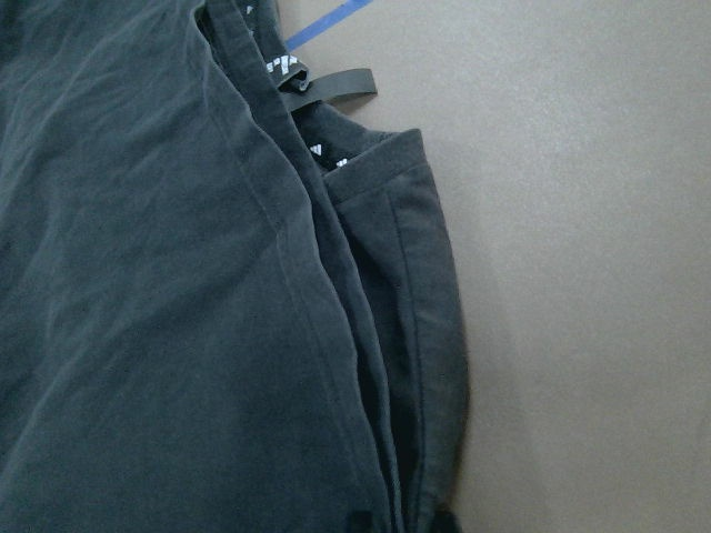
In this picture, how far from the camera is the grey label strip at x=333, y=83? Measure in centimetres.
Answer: 23.6cm
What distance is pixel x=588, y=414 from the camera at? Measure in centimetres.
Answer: 15.2cm
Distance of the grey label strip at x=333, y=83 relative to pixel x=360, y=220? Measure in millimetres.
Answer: 78mm
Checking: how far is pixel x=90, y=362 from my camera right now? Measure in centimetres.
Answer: 22.0cm
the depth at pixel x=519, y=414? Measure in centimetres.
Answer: 15.9cm
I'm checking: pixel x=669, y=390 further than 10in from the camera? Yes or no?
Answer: no
